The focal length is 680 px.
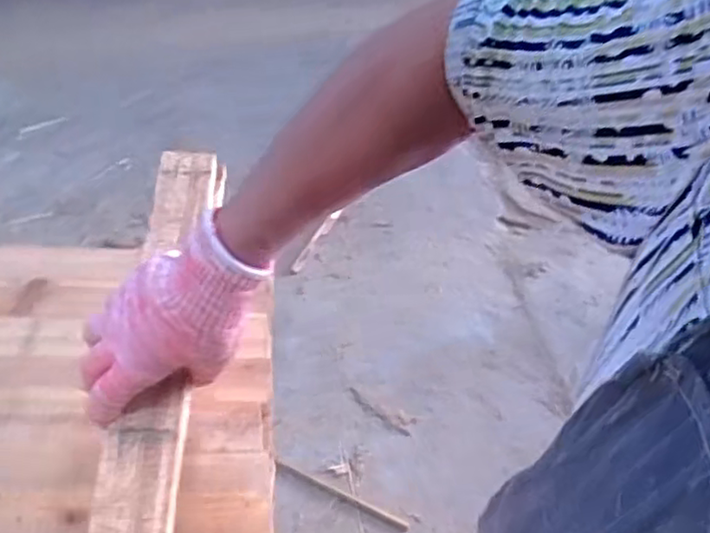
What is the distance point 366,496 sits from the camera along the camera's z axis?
171.4 centimetres

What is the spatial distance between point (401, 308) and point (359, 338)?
211mm

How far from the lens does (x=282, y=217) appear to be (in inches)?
16.67

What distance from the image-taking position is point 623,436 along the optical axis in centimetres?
21.1

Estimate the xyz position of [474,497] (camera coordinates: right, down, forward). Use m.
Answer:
(0.311, 0.607, 1.766)

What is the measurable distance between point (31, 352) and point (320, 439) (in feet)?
4.51

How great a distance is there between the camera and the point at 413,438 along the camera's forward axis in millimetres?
1891

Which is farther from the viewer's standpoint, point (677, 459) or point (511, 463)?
point (511, 463)

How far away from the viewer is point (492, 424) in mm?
1965

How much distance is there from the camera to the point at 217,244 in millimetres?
432

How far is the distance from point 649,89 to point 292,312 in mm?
1962

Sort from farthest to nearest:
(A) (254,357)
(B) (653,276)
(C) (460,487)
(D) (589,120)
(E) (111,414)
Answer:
(C) (460,487)
(A) (254,357)
(E) (111,414)
(D) (589,120)
(B) (653,276)

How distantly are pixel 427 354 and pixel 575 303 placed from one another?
0.64 meters

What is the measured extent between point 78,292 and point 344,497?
4.124 ft

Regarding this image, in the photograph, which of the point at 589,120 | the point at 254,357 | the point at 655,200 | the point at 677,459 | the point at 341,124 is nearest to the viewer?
the point at 677,459

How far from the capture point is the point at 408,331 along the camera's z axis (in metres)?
2.27

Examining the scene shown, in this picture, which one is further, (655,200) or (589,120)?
(589,120)

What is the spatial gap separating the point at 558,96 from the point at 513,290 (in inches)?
90.23

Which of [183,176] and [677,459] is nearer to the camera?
[677,459]

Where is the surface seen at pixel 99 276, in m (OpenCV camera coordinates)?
(-0.262, 0.011, 0.679)

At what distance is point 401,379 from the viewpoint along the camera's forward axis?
6.873 feet

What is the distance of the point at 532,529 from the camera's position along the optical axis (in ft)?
0.78

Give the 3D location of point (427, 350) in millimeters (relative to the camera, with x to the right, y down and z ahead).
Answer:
(229, 275, 2203)
